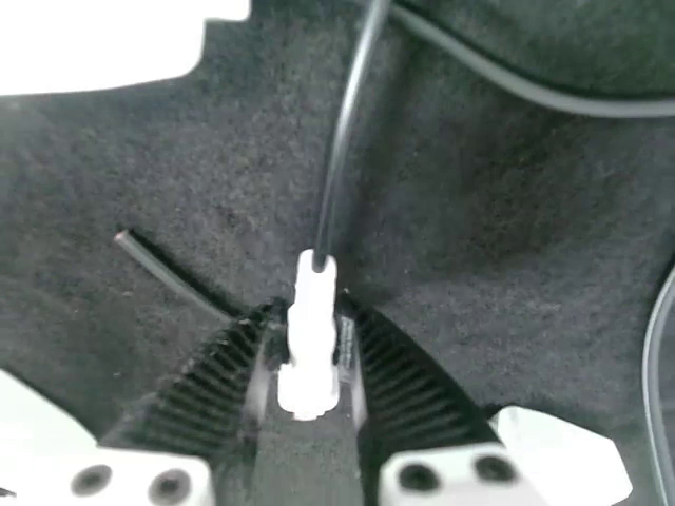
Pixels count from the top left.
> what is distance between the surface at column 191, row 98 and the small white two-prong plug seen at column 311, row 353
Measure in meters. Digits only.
0.065
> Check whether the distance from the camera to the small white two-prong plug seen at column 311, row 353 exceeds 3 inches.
Yes
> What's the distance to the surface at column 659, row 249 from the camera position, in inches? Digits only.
4.8
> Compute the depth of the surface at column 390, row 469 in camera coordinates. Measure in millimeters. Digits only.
76
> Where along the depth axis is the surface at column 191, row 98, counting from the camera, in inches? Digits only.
3.8
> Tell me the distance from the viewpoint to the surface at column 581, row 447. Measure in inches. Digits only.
6.7
